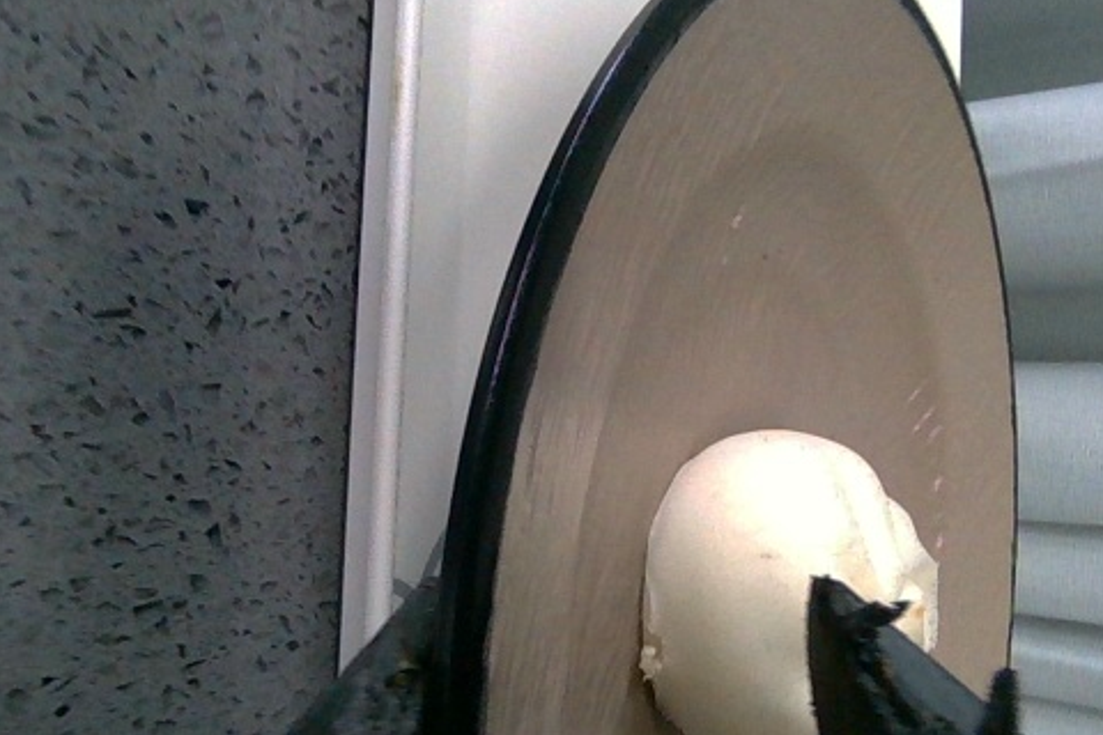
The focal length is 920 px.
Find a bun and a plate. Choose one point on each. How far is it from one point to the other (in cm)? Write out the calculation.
Bun: pixel (761, 575), depth ≈ 13.2 cm
Plate: pixel (773, 230), depth ≈ 16.6 cm
Difference in the image plane ≈ 5.7 cm
Depth difference = 16.6 − 13.2 = 3.4 cm
Straight-line distance = √(difference in the image plane² + depth difference²) = √(5.7² + 3.4²) = 6.6 cm
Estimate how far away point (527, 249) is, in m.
0.089
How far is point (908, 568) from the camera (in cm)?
13.9
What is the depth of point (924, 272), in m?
0.221
